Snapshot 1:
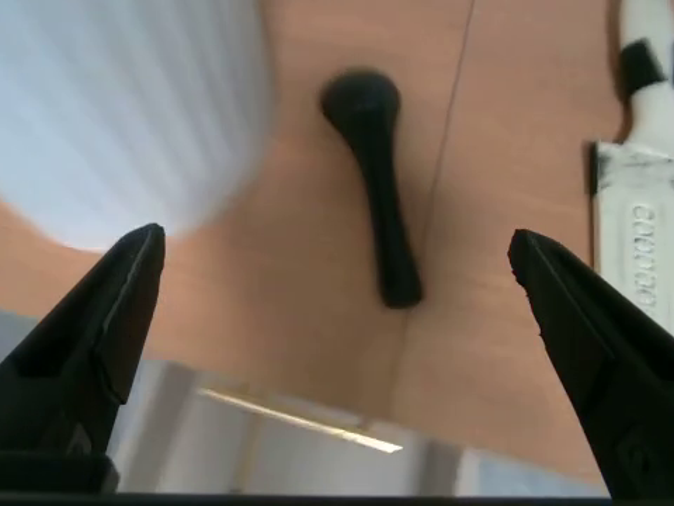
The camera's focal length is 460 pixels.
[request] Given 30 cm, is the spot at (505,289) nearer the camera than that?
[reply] Yes.
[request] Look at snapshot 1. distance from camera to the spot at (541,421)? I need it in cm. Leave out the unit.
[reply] 20.2
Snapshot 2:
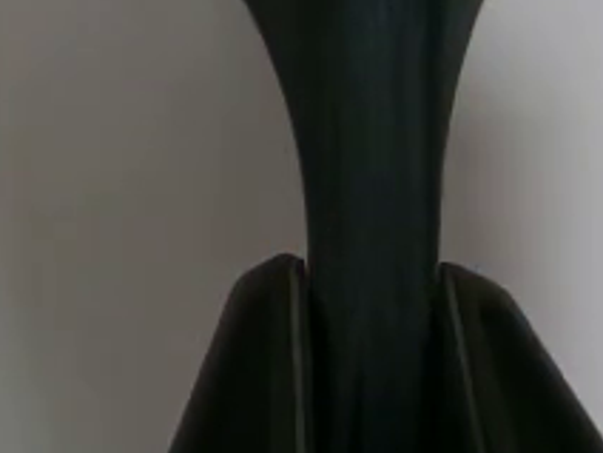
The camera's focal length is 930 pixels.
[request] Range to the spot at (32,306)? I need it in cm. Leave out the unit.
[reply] 18.5
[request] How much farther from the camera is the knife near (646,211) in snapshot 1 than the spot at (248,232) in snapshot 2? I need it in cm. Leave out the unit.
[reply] 5.8
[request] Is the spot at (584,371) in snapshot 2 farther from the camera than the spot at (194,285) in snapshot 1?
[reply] No.
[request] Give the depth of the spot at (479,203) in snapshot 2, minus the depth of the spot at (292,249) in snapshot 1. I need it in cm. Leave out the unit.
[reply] -4.7
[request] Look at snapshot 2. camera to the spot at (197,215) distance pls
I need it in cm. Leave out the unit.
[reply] 18.5
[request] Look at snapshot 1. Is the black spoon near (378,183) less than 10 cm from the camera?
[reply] No.
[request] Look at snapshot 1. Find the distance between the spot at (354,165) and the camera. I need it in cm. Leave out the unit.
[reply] 25.0
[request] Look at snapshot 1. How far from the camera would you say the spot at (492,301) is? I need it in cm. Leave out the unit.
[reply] 22.1
